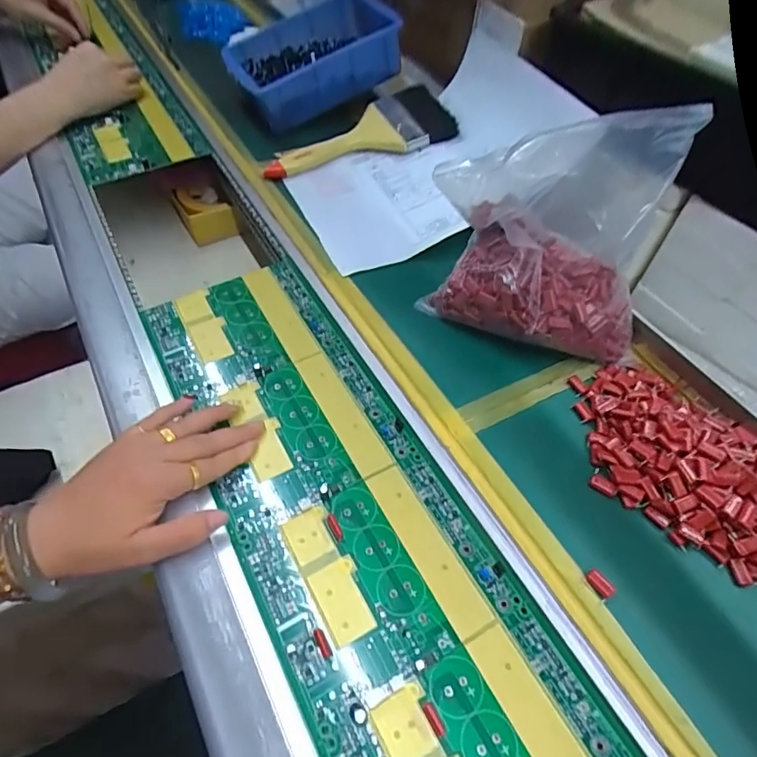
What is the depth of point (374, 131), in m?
0.557
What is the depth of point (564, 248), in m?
0.336
